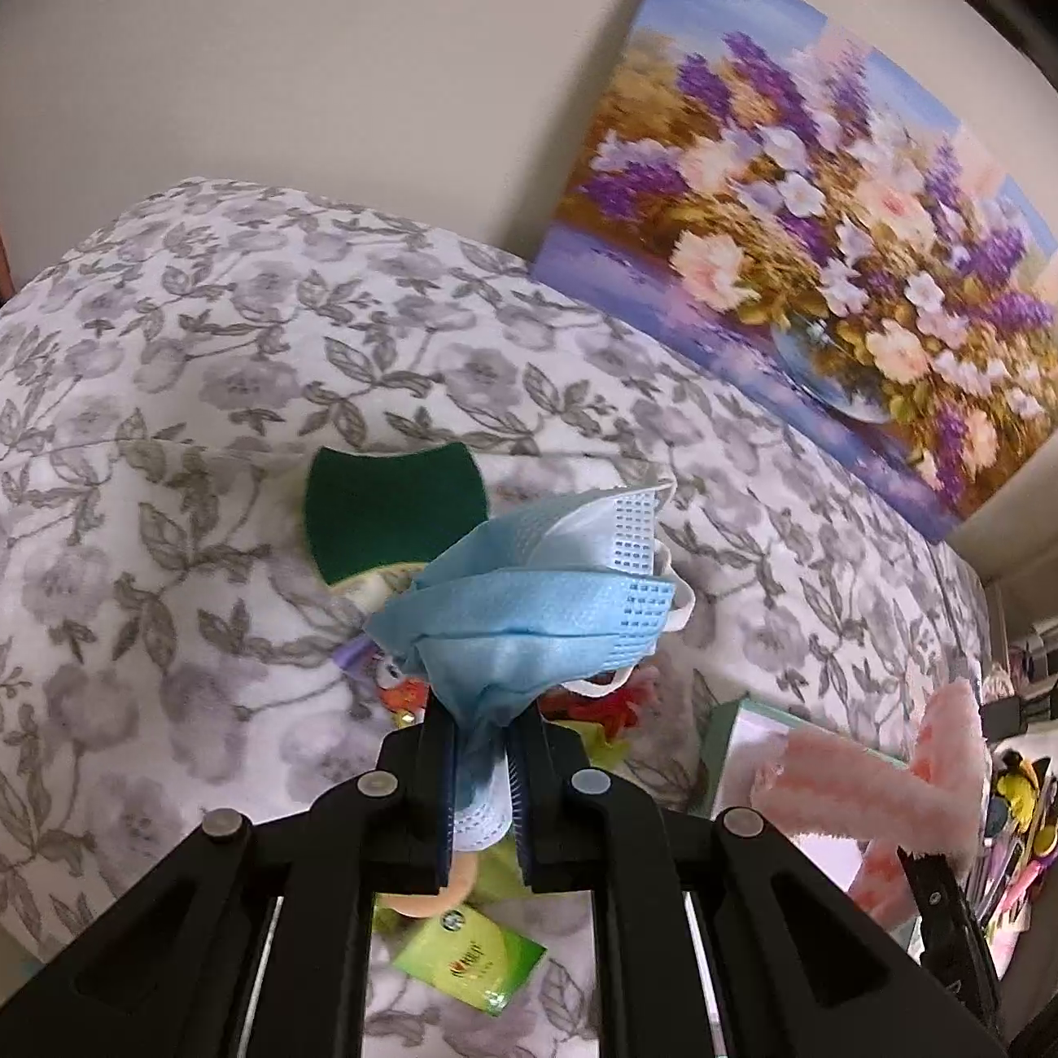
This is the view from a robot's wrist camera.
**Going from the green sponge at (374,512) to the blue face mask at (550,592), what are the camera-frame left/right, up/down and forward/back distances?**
6.6cm to the right, 3.1cm down and 16.6cm back.

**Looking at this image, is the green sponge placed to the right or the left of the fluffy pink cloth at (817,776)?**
Left.

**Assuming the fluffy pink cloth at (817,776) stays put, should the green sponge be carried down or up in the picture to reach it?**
Down.

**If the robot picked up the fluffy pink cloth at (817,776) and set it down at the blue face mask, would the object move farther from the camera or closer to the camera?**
Closer.

